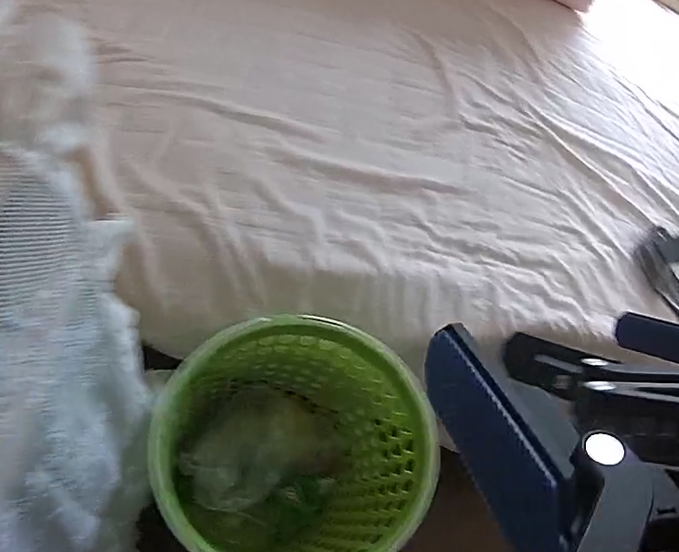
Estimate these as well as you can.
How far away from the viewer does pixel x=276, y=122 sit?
713 mm
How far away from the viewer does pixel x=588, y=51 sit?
1101 mm
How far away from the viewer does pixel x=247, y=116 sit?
704 mm
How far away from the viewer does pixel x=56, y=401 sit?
279 mm
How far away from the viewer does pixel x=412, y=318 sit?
635 mm
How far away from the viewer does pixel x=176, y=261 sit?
589 mm
